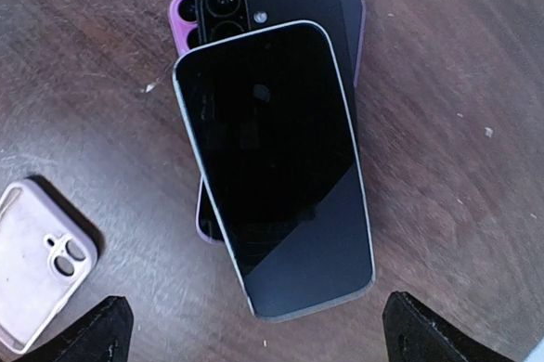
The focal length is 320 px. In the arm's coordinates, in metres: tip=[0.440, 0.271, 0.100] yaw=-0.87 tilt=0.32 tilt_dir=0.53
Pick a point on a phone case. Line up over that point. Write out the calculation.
Phone case: at (35, 256)
Going straight down, the gripper lands at: (249, 251)
Gap right in the image ≈ -0.146 m
Gap up in the image ≈ -0.024 m
Image right, in the arm's axes = (cos(yaw), sin(yaw)) = (cos(-0.87), sin(-0.87)) = (0.645, -0.764)
Image up, in the arm's axes = (-sin(yaw), cos(yaw)) = (0.764, 0.645)
Move = gap right × image right + gap up × image up = -0.146 × (0.645, -0.764) + (-0.024) × (0.764, 0.645) = (-0.113, 0.096) m
New position = tip + move = (0.440, 0.271) + (-0.113, 0.096) = (0.327, 0.367) m
Length of the move = √((-0.113)² + 0.096²) = 0.148 m
Lined up already (within 0.02 m)? 0.148 ≥ 0.02, so no
